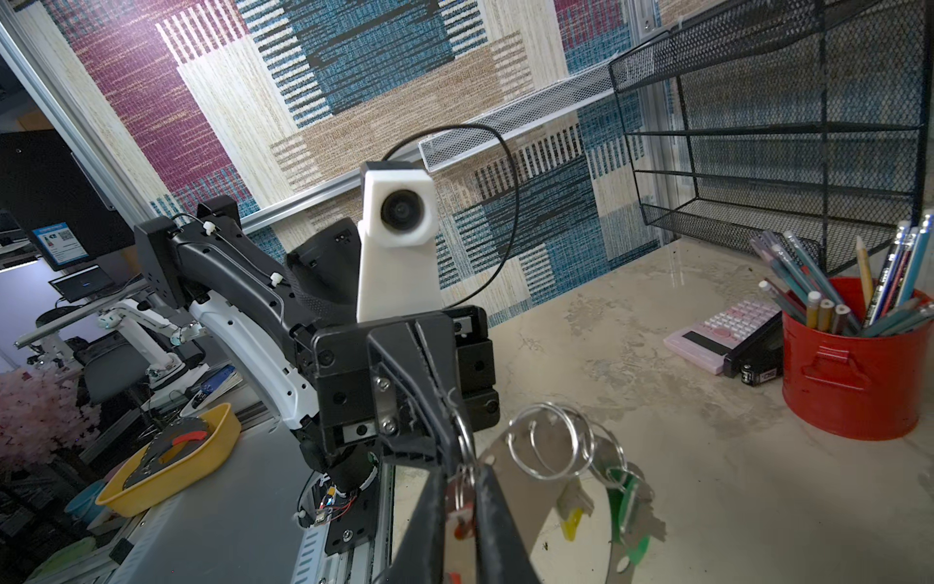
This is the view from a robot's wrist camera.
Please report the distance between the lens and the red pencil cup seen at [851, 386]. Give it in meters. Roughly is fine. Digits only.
0.29

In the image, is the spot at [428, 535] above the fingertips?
no

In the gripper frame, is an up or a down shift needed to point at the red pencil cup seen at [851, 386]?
down

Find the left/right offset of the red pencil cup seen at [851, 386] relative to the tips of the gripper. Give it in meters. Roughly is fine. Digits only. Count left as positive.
-0.35

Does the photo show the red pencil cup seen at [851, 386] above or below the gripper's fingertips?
above

